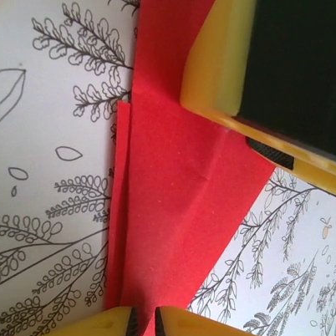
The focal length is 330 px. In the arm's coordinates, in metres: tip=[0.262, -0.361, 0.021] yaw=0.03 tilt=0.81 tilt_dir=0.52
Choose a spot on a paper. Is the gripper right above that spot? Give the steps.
Paper: pixel (179, 192)
Where the gripper would land: (139, 316)
Offset right in the image ≈ 0.015 m
Offset up in the image ≈ 0.037 m
Image right, in the arm's axes = (cos(yaw), sin(yaw)) = (cos(0.03), sin(0.03)) = (1.000, 0.030)
Image up, in the arm's axes = (-sin(yaw), cos(yaw)) = (-0.030, 1.000)
Move = offset right × image right + offset up × image up = 0.015 × (1.000, 0.030) + 0.037 × (-0.030, 1.000) = (0.014, 0.037) m
New position = tip + move = (0.262, -0.361) + (0.014, 0.037) = (0.276, -0.324) m
Length of the move = √(0.014² + 0.037²) = 0.040 m
Lined up (within 0.02 m)? 0.040 ≥ 0.02, so no
